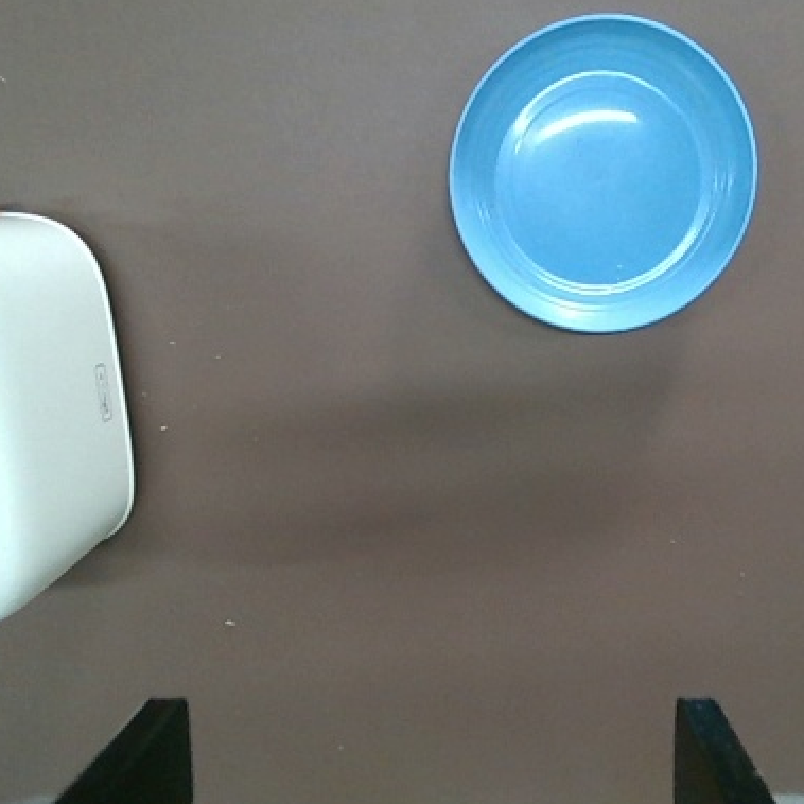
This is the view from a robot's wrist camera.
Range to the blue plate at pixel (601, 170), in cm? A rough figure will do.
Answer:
~55 cm
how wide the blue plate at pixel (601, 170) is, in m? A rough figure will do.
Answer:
~0.20 m
